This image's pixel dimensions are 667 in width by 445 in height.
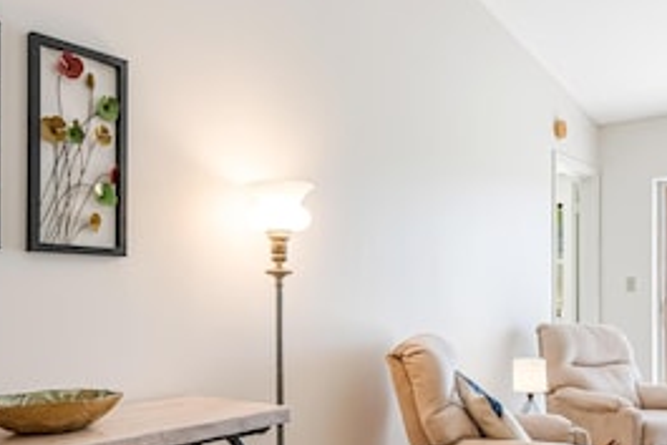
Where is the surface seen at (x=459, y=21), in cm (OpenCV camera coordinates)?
(73, -114, 429)

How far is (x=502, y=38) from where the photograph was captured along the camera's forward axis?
15.4 feet

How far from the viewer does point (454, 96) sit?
421 cm

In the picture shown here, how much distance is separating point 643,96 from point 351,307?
3261 mm

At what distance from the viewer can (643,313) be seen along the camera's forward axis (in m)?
5.56

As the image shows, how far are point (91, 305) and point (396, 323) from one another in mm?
1662

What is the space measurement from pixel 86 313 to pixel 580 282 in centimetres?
447

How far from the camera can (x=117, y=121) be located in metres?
2.48

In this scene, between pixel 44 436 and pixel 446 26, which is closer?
pixel 44 436

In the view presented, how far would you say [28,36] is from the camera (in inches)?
89.3

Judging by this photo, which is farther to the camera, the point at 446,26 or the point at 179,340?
the point at 446,26

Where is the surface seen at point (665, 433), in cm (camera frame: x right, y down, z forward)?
(190, 121, 398)

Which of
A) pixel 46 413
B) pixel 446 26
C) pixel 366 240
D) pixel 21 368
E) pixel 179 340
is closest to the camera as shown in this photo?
pixel 46 413

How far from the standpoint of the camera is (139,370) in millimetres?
2474

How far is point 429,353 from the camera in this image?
10.2ft

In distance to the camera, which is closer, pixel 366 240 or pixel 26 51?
pixel 26 51

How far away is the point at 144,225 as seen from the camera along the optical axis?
2.56 metres

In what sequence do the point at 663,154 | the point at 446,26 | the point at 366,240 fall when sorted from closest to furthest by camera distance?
the point at 366,240 → the point at 446,26 → the point at 663,154

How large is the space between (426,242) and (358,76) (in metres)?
0.94

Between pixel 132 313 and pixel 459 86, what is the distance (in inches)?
99.2

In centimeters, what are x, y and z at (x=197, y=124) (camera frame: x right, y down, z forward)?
(-50, -35, 276)

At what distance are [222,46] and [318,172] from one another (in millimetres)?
689

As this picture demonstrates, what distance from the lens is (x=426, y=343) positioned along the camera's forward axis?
320cm
